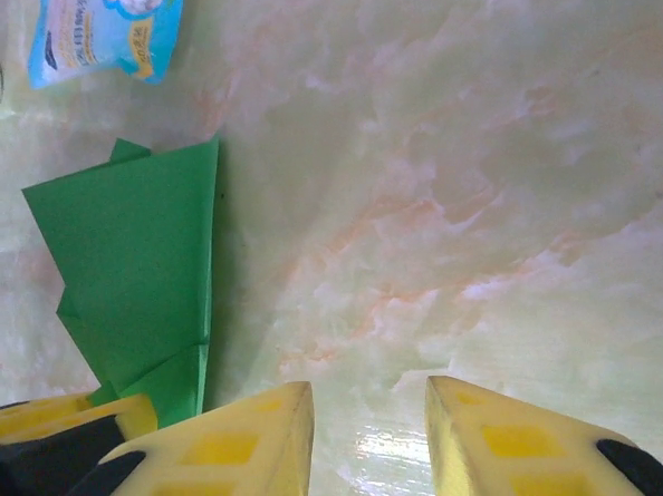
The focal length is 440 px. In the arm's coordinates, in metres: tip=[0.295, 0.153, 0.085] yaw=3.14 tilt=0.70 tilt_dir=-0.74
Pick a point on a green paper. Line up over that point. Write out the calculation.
Green paper: at (125, 223)
Going straight down, the gripper lands at: (475, 331)
Gap right in the picture ~ -0.150 m
Gap up in the picture ~ 0.045 m
Picture right, in the arm's axes = (cos(yaw), sin(yaw)) = (cos(3.14), sin(3.14)) = (-1.000, 0.002)
Picture up, in the arm's axes = (-sin(yaw), cos(yaw)) = (-0.002, -1.000)
Move = gap right * picture right + gap up * picture up = -0.150 * (-1.000, 0.002) + 0.045 * (-0.002, -1.000) = (0.150, -0.045) m
Goal = tip + move = (0.295, 0.153) + (0.150, -0.045) = (0.445, 0.108) m
Length of the move = sqrt(0.150**2 + (-0.045)**2) = 0.157 m
Lined up before the move (within 0.02 m)? 0.157 >= 0.02, so no
